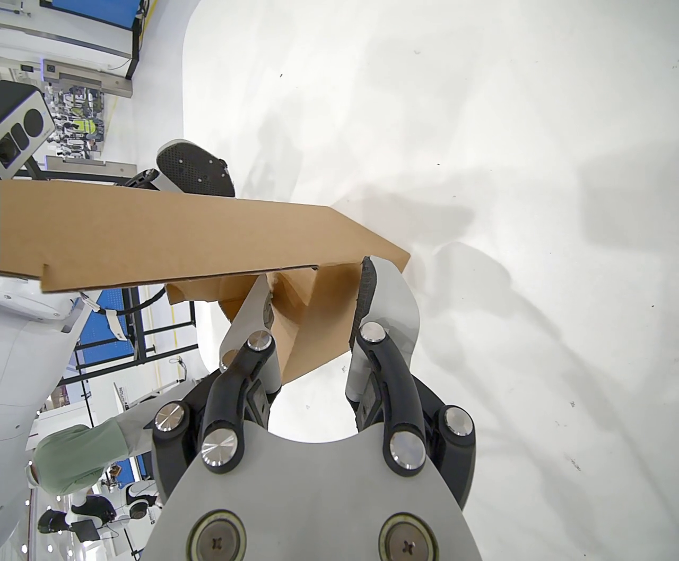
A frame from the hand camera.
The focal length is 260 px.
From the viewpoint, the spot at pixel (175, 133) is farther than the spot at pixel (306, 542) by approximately 90 inches.
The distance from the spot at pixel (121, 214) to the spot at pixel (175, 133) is 114 inches.
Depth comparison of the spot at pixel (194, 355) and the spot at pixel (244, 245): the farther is the spot at pixel (194, 355).
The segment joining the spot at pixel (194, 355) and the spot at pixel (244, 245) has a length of 127 inches.
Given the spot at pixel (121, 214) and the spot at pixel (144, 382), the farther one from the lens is the spot at pixel (144, 382).
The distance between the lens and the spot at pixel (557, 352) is 4 inches.
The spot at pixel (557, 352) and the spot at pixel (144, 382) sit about 176 inches from each other.
